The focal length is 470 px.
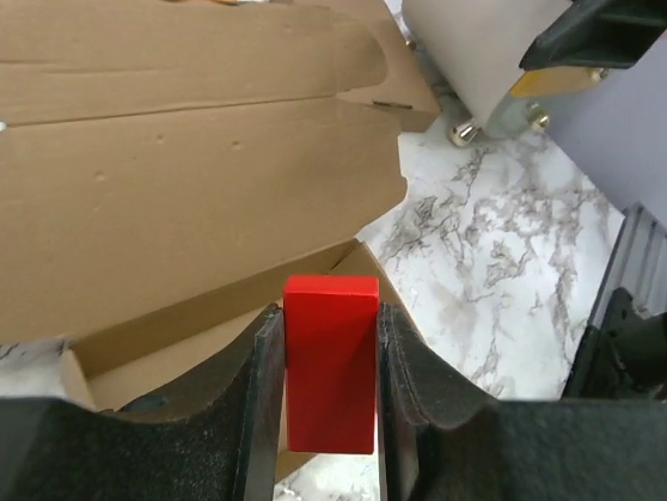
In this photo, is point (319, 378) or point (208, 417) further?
point (319, 378)

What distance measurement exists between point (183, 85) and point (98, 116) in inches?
1.67

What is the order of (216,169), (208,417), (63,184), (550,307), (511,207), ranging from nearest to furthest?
(208,417), (63,184), (216,169), (550,307), (511,207)

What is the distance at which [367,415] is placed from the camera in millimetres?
146

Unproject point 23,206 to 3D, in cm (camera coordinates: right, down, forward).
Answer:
(-12.1, -1.7, 18.8)

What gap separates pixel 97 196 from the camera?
206mm

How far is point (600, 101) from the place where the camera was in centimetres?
63.5

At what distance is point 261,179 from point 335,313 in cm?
14.0

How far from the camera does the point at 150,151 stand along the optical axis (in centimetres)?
21.9

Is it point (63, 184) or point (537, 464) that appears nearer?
point (537, 464)

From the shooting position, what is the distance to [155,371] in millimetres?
265

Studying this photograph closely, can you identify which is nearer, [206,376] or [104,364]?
[206,376]

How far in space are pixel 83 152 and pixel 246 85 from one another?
0.088 meters

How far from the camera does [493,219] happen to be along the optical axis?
48.8 centimetres

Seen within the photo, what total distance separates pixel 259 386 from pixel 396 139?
25.7 centimetres

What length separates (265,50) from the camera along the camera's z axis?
25.3 cm

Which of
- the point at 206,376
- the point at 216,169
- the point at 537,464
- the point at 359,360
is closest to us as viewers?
the point at 537,464

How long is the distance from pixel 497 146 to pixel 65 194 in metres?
0.493

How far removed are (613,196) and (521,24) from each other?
15.64 inches

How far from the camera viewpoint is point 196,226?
0.775 feet

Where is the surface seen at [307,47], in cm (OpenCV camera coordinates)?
(-1.4, -11.5, 26.8)

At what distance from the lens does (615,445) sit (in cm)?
3.0

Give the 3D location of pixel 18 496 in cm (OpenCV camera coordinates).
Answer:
(-2.0, 1.6, 3.0)
